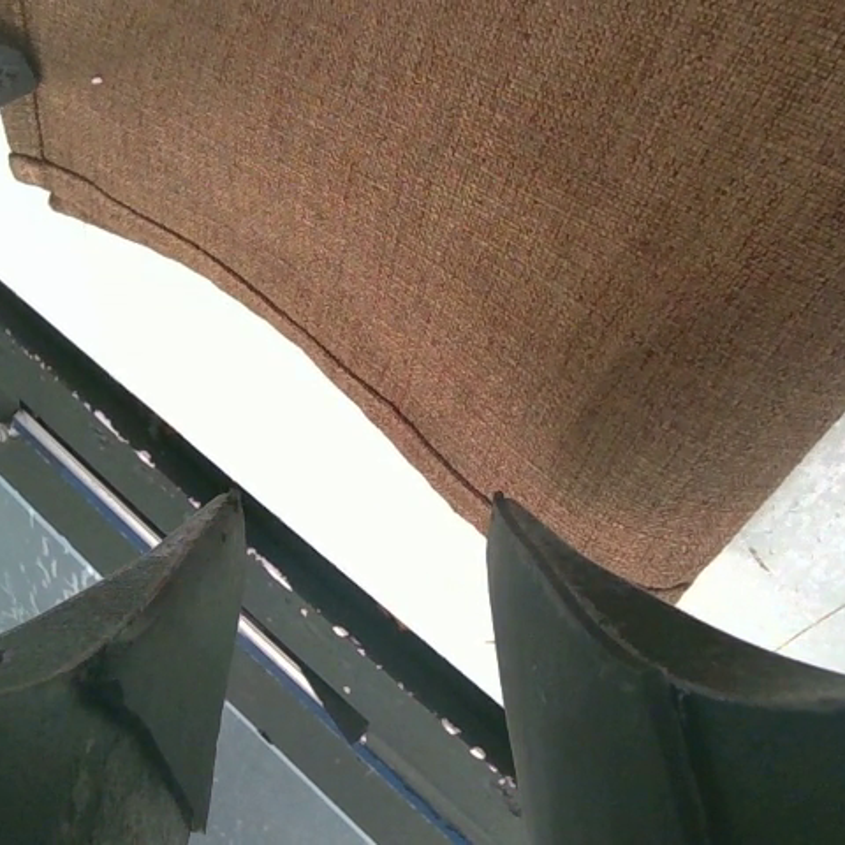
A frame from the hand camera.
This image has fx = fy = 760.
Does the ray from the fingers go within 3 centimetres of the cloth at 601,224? no
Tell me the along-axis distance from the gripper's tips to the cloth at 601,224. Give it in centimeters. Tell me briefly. Approx. 3.7 centimetres.
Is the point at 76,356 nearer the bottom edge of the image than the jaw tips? No.
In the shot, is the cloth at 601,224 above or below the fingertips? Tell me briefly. The cloth at 601,224 appears above the fingertips in the shot.
